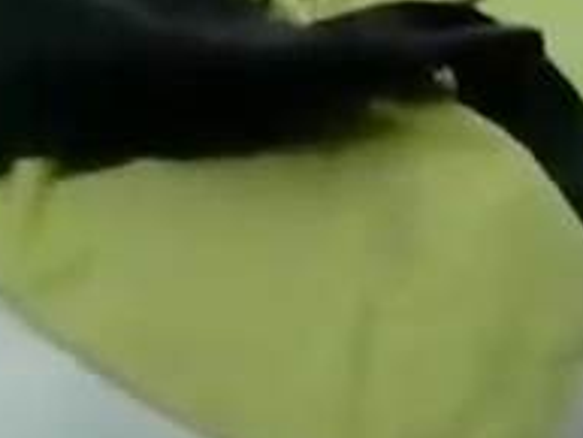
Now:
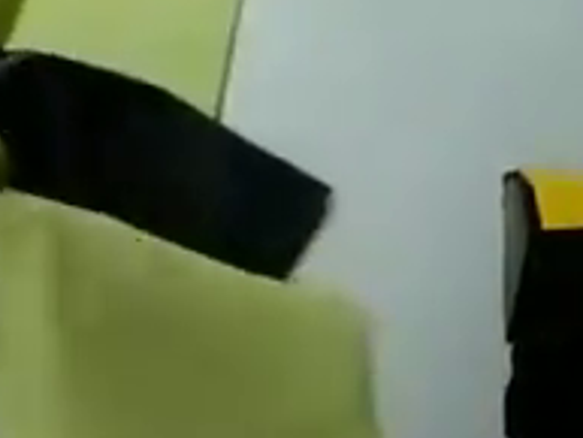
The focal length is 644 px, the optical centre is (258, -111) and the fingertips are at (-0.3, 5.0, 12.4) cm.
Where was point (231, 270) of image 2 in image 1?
[576, 220]
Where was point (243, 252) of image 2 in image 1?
[580, 215]
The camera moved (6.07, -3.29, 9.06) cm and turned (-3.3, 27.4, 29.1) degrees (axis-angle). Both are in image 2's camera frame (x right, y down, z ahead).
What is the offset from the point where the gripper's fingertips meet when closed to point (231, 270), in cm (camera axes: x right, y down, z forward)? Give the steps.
Same point in image 1: (576, 220)
Lens distortion: too large to triangulate
Depth ~ 13.9 cm
Right of the camera ~ -0.7 cm
Down from the camera ~ 9.4 cm
Offset = (right, down, depth) - fingertips = (-0.7, 9.4, 13.9) - (-0.3, 5.0, 12.4) = (-0.4, 4.4, 1.5) cm
Is that point where the fingertips would close? no
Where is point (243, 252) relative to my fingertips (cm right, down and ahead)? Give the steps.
Same point in image 1: (580, 215)
Lens distortion: too large to triangulate
Depth ~ 14.9 cm
Right of the camera ~ -0.4 cm
Down from the camera ~ 9.5 cm
Offset = (right, down, depth) - fingertips = (-0.4, 9.5, 14.9) - (-0.3, 5.0, 12.4) = (-0.1, 4.5, 2.5) cm
Is that point where the fingertips would close? no
